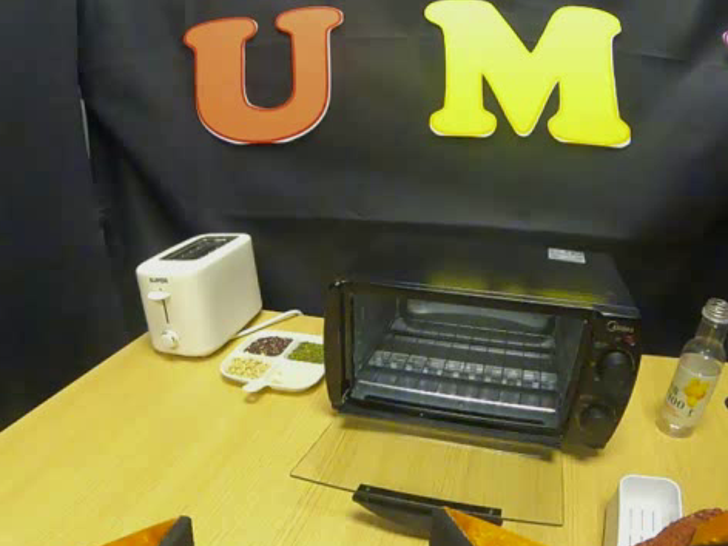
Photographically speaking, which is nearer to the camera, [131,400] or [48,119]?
[131,400]

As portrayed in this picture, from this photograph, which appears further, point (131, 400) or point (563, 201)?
point (563, 201)

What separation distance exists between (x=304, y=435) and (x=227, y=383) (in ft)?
0.542

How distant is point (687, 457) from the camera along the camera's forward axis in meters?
0.437

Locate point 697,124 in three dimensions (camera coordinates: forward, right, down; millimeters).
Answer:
(636, 547, -288)

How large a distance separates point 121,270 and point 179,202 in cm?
22.7

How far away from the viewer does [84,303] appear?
887mm

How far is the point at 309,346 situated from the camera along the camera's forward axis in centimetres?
71.0

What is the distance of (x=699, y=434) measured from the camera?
1.554 feet

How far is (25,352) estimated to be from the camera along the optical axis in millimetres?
772

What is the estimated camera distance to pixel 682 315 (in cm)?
72.8

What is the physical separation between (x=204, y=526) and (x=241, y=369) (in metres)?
0.289

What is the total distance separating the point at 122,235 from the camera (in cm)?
93.1

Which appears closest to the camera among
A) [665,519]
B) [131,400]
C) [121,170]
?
[665,519]

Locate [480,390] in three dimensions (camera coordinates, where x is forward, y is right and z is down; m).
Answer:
(0.533, 0.134, 0.149)

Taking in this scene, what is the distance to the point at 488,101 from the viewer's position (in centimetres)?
72.4

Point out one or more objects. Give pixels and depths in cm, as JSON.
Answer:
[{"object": "white tray", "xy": [645, 517], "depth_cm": 35.6}, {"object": "bottle", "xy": [697, 374], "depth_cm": 45.1}, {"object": "small black oven", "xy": [481, 358], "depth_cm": 59.9}, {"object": "white toaster", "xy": [196, 292], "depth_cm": 66.5}]

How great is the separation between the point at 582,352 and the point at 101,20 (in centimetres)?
101.5
